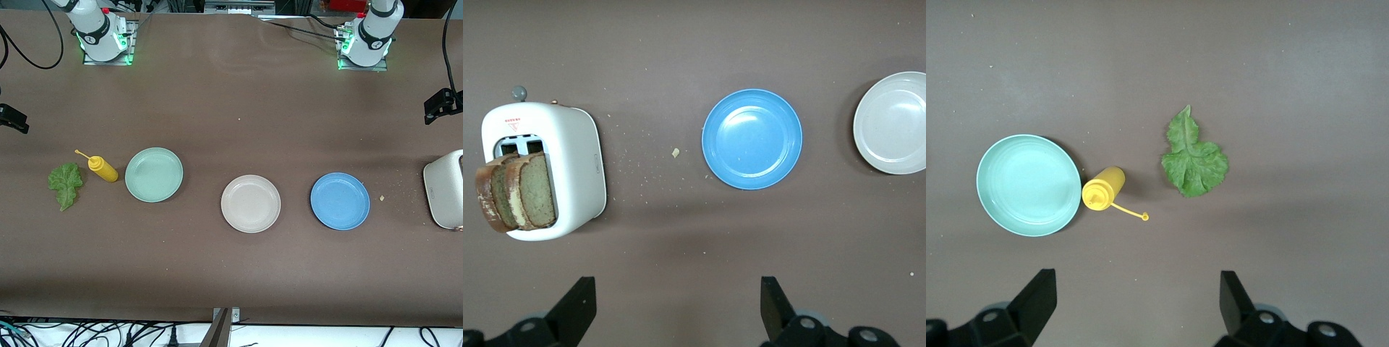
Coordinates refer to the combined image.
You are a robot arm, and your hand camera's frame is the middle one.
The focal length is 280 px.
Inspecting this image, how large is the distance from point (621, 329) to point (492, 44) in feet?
2.220

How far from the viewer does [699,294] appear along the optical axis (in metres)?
0.630

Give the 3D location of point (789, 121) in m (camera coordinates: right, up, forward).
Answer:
(0.183, 0.109, 0.558)

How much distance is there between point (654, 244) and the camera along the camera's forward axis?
61.8 centimetres

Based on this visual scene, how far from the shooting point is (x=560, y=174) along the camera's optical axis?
0.437m

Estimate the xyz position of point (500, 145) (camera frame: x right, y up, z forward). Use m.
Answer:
(-0.309, 0.050, 0.436)

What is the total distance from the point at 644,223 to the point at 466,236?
0.410m

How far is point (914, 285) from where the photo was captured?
61.2 cm

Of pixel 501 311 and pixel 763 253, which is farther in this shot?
pixel 501 311

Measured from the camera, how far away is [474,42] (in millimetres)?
568

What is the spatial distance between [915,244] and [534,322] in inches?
28.84

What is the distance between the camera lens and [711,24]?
552 mm

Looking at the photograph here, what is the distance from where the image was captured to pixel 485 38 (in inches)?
22.31

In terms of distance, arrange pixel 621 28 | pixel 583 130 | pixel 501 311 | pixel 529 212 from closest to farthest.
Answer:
1. pixel 529 212
2. pixel 583 130
3. pixel 621 28
4. pixel 501 311

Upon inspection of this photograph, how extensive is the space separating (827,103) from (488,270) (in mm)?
832

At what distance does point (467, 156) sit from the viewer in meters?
0.601

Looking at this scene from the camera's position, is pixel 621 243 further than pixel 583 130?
Yes
